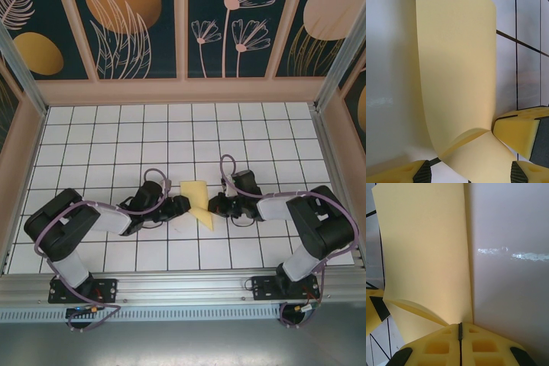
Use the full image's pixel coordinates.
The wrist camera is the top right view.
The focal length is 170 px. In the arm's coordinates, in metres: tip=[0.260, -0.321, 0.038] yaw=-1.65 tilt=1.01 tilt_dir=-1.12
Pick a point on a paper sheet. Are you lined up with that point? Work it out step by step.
Paper sheet: pixel (456, 74)
Spot straight below the gripper: (435, 158)
Gap right in the picture ≈ 0.019 m
Gap up in the picture ≈ 0.057 m
Picture right, in the arm's axes = (cos(yaw), sin(yaw)) = (cos(-1.65), sin(-1.65)) = (-0.079, -0.997)
Picture up, in the arm's axes = (-sin(yaw), cos(yaw)) = (0.997, -0.079)
Move = gap right × picture right + gap up × picture up = 0.019 × (-0.079, -0.997) + 0.057 × (0.997, -0.079) = (0.055, -0.023) m
Goal = tip + move = (0.260, -0.321) + (0.055, -0.023) = (0.315, -0.344) m
Distance to move = √(0.055² + (-0.023)²) = 0.060 m
Lined up (within 0.02 m)? 0.060 ≥ 0.02, so no
